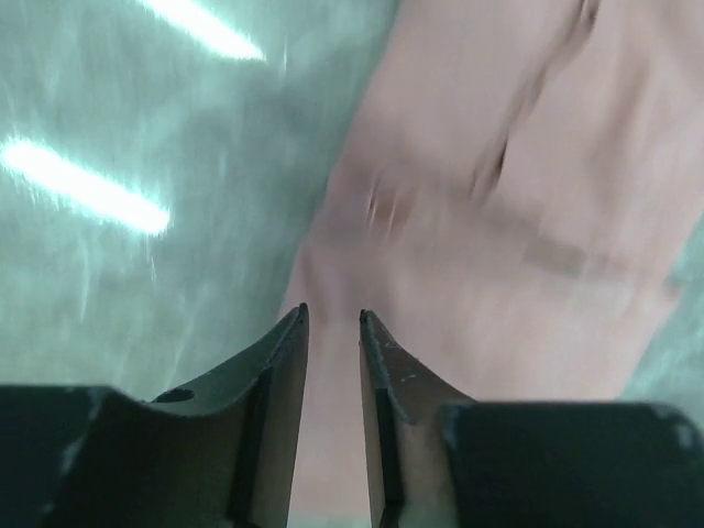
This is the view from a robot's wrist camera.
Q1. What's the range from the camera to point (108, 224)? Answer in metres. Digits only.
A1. 0.181

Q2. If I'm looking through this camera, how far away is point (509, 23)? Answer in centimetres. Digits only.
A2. 19.4

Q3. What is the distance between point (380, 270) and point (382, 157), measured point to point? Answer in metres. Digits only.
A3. 0.057

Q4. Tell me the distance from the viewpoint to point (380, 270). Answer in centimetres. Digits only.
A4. 22.4

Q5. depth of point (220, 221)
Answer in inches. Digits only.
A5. 7.6

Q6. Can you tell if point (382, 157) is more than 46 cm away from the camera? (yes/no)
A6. No.

